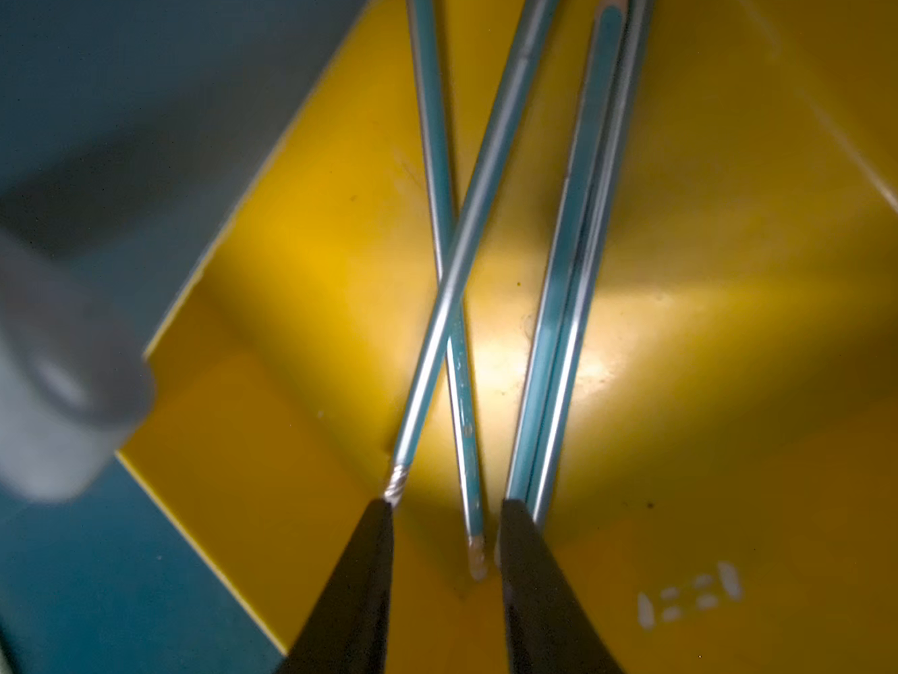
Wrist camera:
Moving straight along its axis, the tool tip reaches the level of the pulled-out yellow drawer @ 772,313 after 40 mm.
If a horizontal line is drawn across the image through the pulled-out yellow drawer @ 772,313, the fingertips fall below it.
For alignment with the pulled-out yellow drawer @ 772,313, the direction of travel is right.
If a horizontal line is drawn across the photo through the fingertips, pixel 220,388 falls above it.
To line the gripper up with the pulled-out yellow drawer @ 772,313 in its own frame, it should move 81 mm to the right and 30 mm up.
